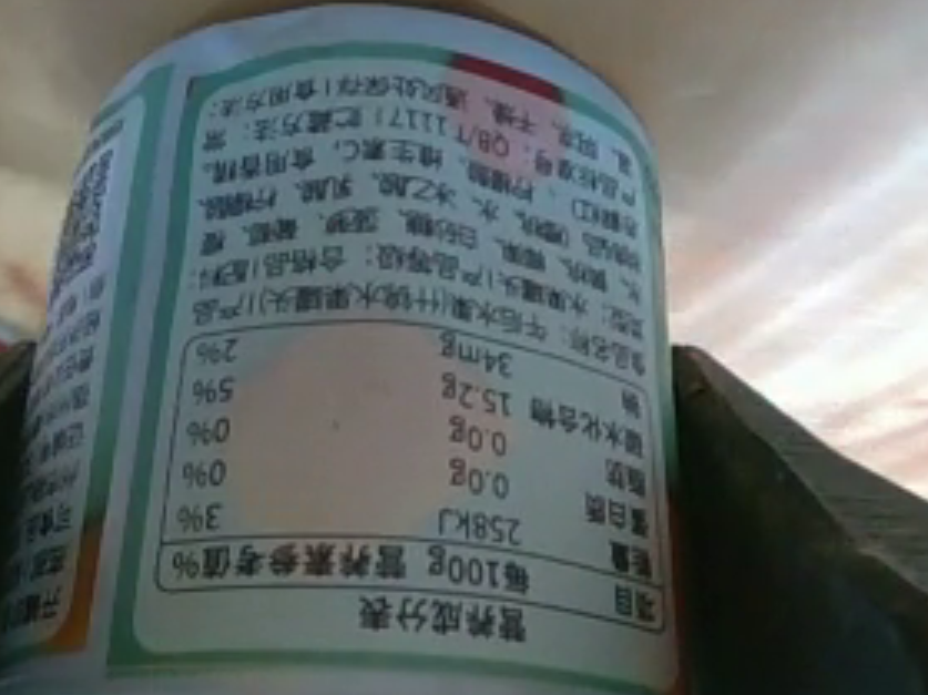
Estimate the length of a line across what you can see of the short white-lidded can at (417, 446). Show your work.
Physical span ≈ 5.8 cm
Opposite edges: (28, 438), (673, 452)
Span in pixels = √((673 − 28)² + (452 − 438)²) = 645 px
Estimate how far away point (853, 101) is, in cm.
13.0
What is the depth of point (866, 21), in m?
0.119
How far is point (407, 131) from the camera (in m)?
0.116
